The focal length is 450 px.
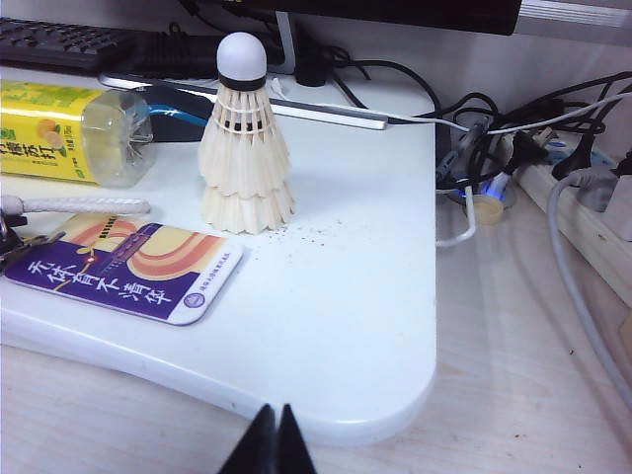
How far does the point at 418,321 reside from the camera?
23.2cm

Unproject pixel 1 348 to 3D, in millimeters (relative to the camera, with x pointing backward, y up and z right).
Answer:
(-267, -67, -190)

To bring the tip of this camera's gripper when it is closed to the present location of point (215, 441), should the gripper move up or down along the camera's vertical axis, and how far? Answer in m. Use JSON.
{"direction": "down", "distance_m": 0.069}

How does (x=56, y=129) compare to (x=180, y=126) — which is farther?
(x=180, y=126)

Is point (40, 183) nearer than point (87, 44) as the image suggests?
Yes

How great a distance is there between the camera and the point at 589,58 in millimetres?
502

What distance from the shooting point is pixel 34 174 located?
0.313 metres

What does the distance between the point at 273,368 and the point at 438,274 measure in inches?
7.51

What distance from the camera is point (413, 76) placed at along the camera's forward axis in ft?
1.714

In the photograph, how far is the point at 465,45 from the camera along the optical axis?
1.714 feet

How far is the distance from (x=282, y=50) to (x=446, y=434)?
448 mm

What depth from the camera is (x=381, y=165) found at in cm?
37.4

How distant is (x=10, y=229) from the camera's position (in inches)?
9.41

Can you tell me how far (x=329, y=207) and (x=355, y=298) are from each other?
0.298 ft

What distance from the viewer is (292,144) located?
1.293ft

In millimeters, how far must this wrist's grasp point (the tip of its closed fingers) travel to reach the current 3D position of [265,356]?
114

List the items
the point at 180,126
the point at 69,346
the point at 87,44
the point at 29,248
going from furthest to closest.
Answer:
1. the point at 87,44
2. the point at 180,126
3. the point at 29,248
4. the point at 69,346

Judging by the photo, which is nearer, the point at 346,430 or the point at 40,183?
the point at 346,430

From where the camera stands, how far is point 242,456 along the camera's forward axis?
79 mm

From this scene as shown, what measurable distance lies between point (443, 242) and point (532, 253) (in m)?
0.093

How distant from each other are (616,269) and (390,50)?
0.347 metres

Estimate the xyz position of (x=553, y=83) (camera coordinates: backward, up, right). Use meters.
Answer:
(-0.524, 0.177, 0.269)

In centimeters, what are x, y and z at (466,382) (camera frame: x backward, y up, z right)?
(-27.1, -8.9, 8.7)

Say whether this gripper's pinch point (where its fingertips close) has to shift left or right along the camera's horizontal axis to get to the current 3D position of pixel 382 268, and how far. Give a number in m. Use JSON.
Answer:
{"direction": "right", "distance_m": 0.045}

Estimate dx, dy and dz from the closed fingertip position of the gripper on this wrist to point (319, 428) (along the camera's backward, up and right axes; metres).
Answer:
(-0.089, -0.042, 0.008)

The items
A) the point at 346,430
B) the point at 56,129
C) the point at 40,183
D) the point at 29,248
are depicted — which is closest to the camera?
the point at 346,430

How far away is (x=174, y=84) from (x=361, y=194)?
0.270 m
